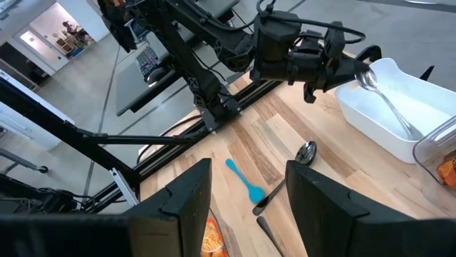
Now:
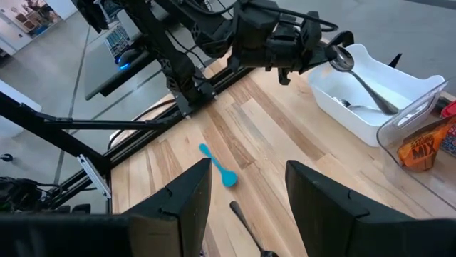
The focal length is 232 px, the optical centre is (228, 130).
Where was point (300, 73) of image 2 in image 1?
[325, 90]
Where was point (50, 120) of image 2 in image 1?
[88, 135]
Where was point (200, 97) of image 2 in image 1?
[226, 113]
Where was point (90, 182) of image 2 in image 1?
[121, 194]
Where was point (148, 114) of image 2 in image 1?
[175, 129]
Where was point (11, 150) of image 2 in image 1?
[47, 163]
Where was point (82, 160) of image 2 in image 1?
[114, 174]
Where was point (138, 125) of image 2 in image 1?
[166, 140]
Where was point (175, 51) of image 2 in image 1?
[202, 70]
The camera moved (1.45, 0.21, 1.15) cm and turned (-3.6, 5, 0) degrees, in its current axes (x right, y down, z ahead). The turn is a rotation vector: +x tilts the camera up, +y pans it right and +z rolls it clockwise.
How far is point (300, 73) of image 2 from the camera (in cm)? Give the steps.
In image 1: (325, 90)
Lens distortion: small
Corrected for the turn = (325, 90) rotated by (3.6, -5, 0) degrees = (303, 76)
Disparity in x = 303 - 300 = 3 px, too small to triangulate
Depth: about 49.4 cm
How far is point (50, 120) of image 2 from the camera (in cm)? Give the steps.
In image 1: (88, 135)
Lens distortion: small
Corrected for the turn = (88, 135) rotated by (3.6, -5, 0) degrees = (59, 120)
Disparity in x = 59 - 50 = 9 px, too small to triangulate
Depth: about 58.2 cm
